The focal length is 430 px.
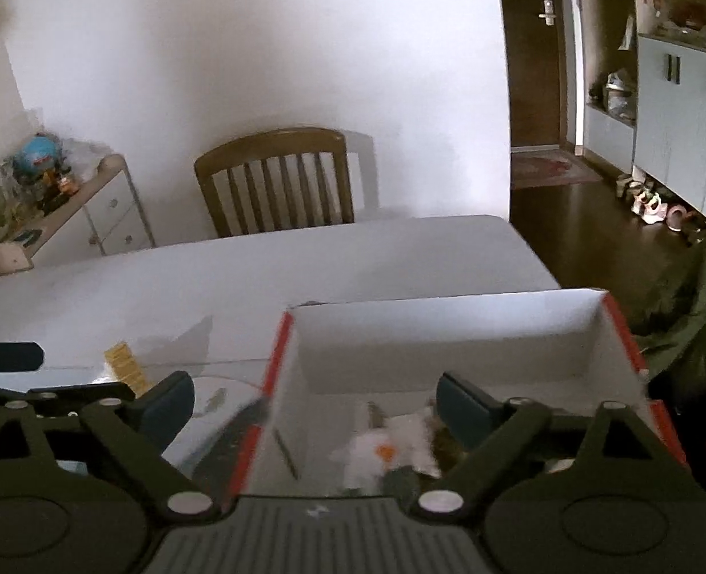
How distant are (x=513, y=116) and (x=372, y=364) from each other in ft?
9.05

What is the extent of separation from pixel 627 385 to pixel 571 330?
81mm

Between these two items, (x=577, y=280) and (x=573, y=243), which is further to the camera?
(x=573, y=243)

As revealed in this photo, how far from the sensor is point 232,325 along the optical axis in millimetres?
507

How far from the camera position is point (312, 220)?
128.8cm

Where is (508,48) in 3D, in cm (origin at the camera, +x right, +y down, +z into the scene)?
(104.4, -152.7, 234.0)

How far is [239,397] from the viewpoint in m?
0.41

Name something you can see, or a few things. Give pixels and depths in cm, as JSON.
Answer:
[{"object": "wooden chair", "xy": [275, 186], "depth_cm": 123.0}, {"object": "round printed plate", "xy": [218, 397], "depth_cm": 41.2}, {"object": "toy-laden low cabinet", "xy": [52, 203], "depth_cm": 96.4}, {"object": "cardboard box", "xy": [435, 346], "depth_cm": 35.5}, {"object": "white table", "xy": [263, 271], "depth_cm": 59.1}]

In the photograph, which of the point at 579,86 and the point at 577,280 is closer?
the point at 577,280

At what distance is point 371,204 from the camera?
1.37 metres

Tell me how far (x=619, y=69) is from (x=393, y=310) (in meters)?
2.71

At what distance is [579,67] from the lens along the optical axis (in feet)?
7.44

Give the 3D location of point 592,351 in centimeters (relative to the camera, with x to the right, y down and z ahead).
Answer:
(21.4, 5.8, 33.5)

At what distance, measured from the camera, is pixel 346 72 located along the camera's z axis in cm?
111.7

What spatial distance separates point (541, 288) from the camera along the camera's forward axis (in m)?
0.48

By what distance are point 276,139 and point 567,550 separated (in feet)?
3.90

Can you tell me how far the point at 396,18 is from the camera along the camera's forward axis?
3.362 ft

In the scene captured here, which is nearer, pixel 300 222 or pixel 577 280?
pixel 300 222
